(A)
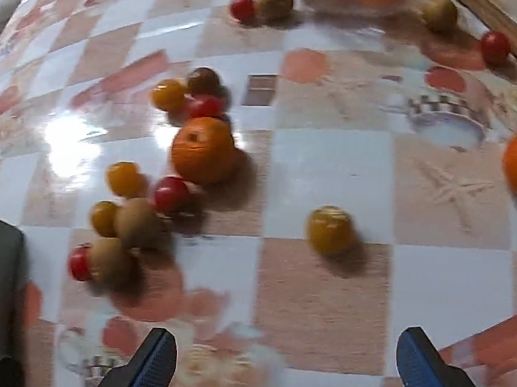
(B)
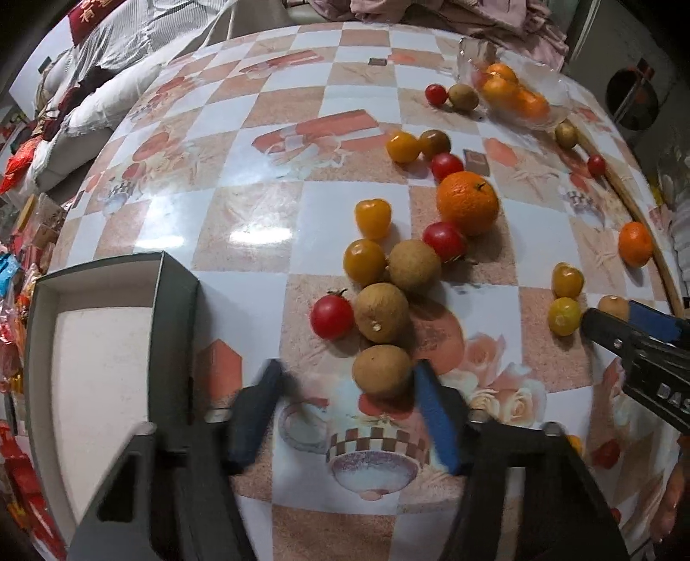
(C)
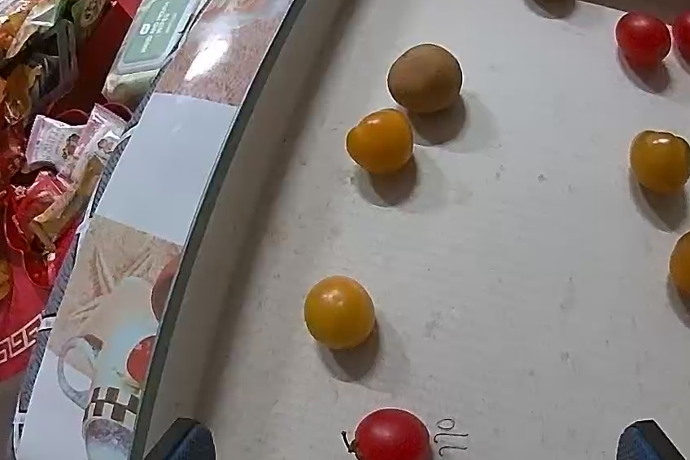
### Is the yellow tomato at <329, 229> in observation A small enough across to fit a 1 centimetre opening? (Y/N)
N

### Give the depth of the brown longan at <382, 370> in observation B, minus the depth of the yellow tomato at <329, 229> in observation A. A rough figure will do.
-5 centimetres

